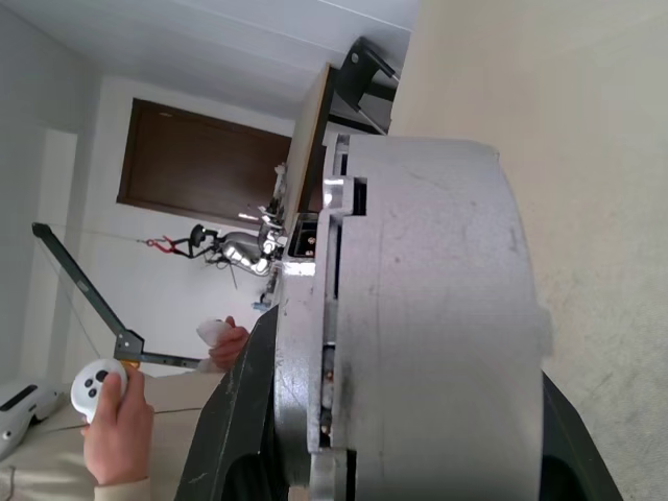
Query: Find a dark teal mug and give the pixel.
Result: There isn't a dark teal mug in this view.
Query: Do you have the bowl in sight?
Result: No.
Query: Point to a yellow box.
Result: There isn't a yellow box in this view.
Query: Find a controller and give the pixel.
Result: <87, 384>
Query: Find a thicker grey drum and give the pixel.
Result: <438, 314>
